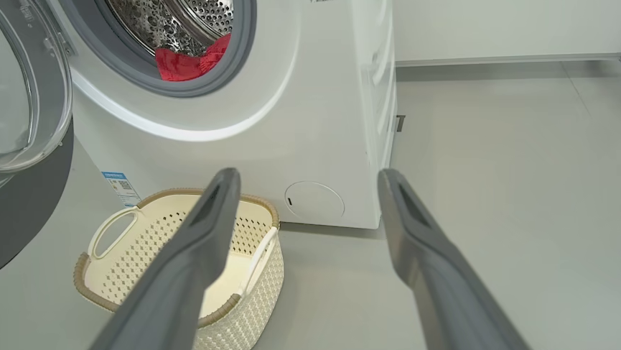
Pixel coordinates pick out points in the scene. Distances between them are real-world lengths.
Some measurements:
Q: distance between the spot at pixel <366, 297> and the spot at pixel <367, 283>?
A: ~0.023 meters
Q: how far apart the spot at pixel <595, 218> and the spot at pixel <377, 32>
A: ~0.450 meters
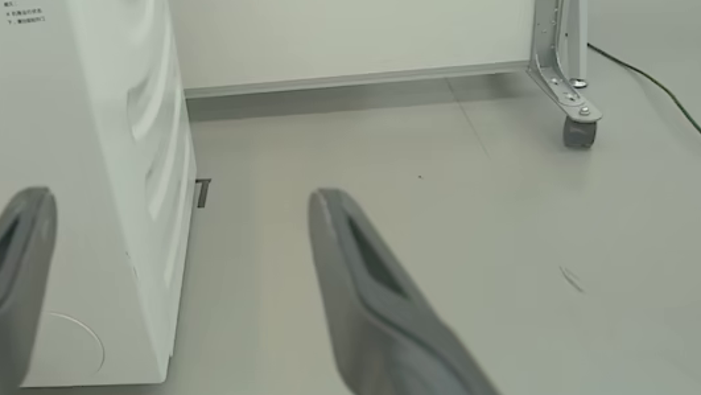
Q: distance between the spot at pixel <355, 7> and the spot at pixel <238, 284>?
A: ~0.477 meters
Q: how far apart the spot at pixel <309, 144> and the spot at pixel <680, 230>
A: ~0.468 meters
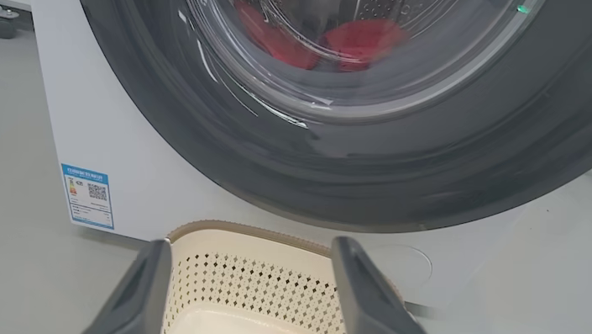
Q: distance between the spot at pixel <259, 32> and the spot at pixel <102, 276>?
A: ~0.364 meters
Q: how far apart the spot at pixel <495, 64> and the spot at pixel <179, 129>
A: ~0.265 meters
